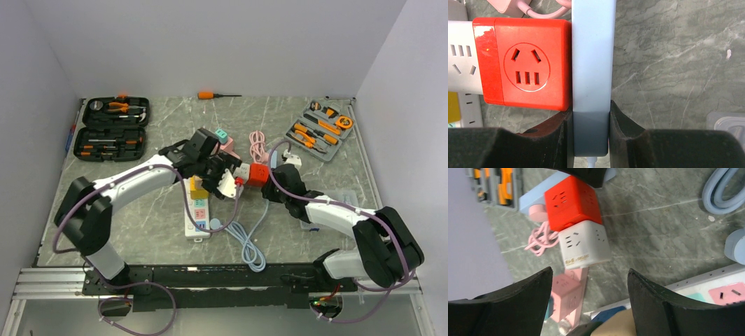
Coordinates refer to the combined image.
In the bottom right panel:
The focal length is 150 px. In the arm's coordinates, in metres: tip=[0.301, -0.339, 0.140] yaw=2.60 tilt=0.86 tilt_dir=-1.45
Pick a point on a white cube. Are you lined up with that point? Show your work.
White cube: at (584, 247)
Going straight down, the gripper lands at: (637, 248)
Offset right in the picture ≈ -0.038 m
Offset up in the picture ≈ 0.013 m
Picture right, in the arm's axes = (cos(yaw), sin(yaw)) = (cos(2.60), sin(2.60)) = (-0.857, 0.516)
Picture up, in the arm's axes = (-sin(yaw), cos(yaw)) = (-0.516, -0.857)
Move = offset right * picture right + offset up * picture up = -0.038 * (-0.857, 0.516) + 0.013 * (-0.516, -0.857) = (0.026, -0.031) m
New position = tip + move = (0.301, -0.339) + (0.026, -0.031) = (0.327, -0.370) m
Distance to move = sqrt(0.026^2 + (-0.031)^2) = 0.040 m
Lined up (within 0.02 m)? 0.040 >= 0.02, so no
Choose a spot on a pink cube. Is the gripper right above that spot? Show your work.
Pink cube: at (565, 298)
Going straight down, the gripper lands at: (637, 248)
Offset right in the picture ≈ -0.104 m
Offset up in the picture ≈ -0.095 m
Picture right, in the arm's axes = (cos(yaw), sin(yaw)) = (cos(2.60), sin(2.60)) = (-0.857, 0.516)
Picture up, in the arm's axes = (-sin(yaw), cos(yaw)) = (-0.516, -0.857)
Move = offset right * picture right + offset up * picture up = -0.104 * (-0.857, 0.516) + (-0.095) * (-0.516, -0.857) = (0.138, 0.028) m
New position = tip + move = (0.301, -0.339) + (0.138, 0.028) = (0.439, -0.311) m
Distance to move = sqrt(0.138^2 + 0.028^2) = 0.141 m
Lined up (within 0.02 m)? 0.141 >= 0.02, so no
